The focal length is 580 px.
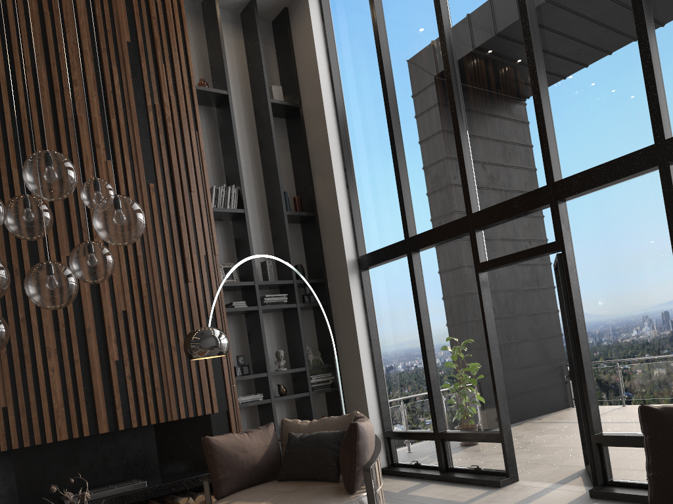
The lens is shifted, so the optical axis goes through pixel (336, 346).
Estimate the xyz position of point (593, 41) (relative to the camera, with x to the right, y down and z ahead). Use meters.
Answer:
(1.95, -2.32, 4.37)

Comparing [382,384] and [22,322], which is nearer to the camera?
[22,322]

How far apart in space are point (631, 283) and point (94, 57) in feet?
17.0

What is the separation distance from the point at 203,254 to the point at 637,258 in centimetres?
395

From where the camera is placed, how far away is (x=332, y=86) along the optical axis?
22.3 ft

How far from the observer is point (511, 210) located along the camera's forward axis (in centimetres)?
498

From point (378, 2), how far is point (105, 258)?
4.67 meters

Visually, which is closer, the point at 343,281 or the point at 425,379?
the point at 425,379

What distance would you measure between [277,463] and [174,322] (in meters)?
1.78

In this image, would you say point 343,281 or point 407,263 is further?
point 343,281

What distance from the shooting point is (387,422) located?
6.67m

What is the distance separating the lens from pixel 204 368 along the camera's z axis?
5.75 m

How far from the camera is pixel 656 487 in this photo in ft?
9.27

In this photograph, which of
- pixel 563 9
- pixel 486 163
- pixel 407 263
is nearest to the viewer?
pixel 563 9

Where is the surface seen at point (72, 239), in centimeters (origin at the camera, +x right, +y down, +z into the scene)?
(-237, -95, 518)

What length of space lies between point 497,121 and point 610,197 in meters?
1.32

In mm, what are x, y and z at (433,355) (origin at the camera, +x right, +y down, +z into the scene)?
(1015, 103, 6023)

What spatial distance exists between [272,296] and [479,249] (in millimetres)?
2429

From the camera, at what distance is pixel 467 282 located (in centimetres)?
558

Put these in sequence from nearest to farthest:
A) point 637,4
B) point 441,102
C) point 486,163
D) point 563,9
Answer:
point 637,4, point 563,9, point 486,163, point 441,102

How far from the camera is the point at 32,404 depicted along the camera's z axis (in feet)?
15.9

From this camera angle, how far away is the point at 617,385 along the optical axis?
4.48 meters

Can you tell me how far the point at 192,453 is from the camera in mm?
5795
